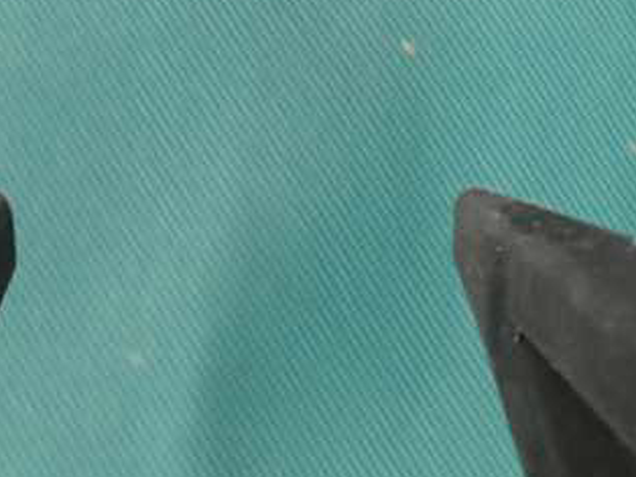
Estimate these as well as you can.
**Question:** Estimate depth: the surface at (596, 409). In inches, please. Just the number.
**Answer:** 4

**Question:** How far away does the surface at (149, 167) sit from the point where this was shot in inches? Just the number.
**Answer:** 9

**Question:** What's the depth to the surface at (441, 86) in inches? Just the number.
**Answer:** 9

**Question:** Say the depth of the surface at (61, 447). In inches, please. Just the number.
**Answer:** 8

